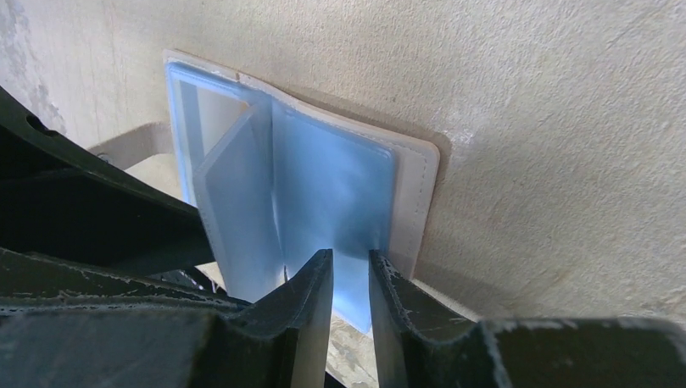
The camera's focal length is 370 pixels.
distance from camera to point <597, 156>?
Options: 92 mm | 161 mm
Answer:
92 mm
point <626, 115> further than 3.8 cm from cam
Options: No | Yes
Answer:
Yes
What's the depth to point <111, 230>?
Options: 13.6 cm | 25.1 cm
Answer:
13.6 cm
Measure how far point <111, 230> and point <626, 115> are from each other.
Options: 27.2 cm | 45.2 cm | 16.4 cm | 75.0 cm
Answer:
16.4 cm
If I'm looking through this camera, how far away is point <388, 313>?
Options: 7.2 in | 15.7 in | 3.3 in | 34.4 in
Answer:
3.3 in
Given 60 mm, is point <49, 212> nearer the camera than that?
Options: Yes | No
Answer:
No
